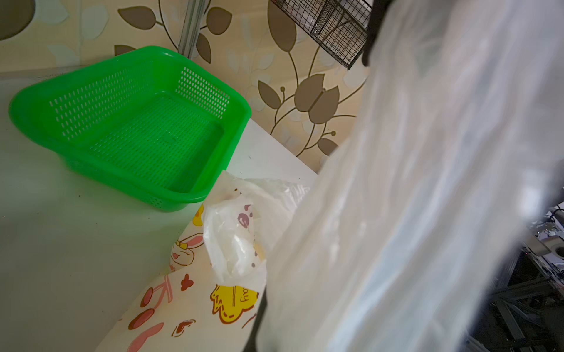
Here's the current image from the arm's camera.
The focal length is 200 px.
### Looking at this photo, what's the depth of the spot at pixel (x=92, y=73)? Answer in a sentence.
Along the camera's viewing axis, the spot at pixel (x=92, y=73) is 31.9 cm out.

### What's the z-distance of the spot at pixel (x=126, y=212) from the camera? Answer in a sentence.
The distance between the lens and the spot at pixel (x=126, y=212) is 31.3 cm.

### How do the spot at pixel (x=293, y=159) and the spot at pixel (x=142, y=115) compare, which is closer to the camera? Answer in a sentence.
Depth-wise, of the spot at pixel (x=293, y=159) and the spot at pixel (x=142, y=115), the nearer is the spot at pixel (x=142, y=115).

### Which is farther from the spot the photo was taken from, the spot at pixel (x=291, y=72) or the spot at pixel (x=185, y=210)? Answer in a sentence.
When the spot at pixel (x=291, y=72) and the spot at pixel (x=185, y=210) are compared by camera distance, the farther is the spot at pixel (x=291, y=72).

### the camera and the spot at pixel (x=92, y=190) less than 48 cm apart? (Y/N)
Y

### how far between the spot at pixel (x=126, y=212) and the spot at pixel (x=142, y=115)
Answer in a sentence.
The real-world distance between the spot at pixel (x=126, y=212) and the spot at pixel (x=142, y=115) is approximately 22.5 cm.

